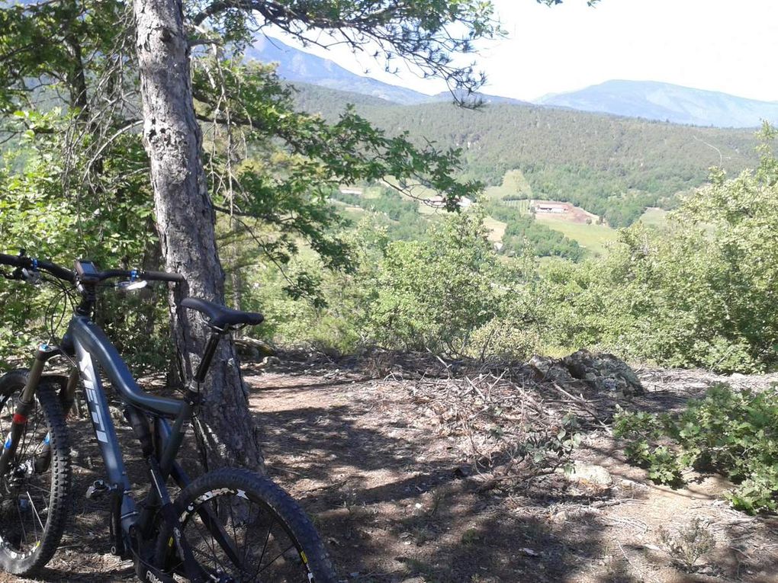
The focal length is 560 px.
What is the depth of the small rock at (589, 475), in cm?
373.8
